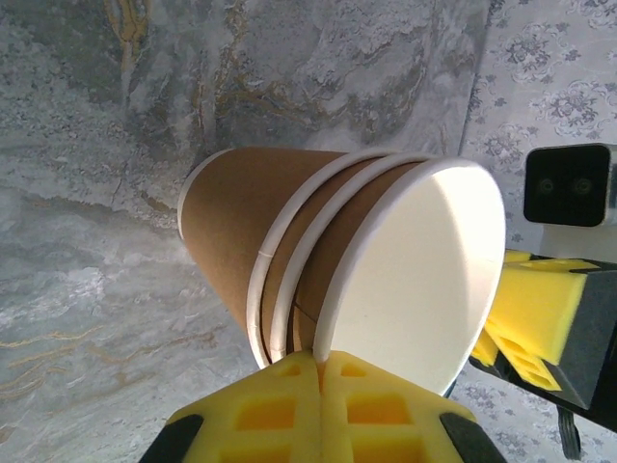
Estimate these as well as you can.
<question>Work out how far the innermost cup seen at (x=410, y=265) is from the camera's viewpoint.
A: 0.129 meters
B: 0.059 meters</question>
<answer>A</answer>
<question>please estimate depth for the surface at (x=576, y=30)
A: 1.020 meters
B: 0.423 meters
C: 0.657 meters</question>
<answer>B</answer>
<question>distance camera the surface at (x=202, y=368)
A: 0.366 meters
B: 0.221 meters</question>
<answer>B</answer>
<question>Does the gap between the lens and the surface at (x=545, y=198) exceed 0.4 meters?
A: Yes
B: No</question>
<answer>B</answer>
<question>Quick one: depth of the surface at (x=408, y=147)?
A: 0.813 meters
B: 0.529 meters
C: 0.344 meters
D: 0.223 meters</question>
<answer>C</answer>
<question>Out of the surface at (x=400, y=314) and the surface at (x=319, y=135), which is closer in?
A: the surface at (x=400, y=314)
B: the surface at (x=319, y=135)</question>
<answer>A</answer>
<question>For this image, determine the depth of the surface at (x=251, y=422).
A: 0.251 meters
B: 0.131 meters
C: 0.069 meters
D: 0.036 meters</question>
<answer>C</answer>
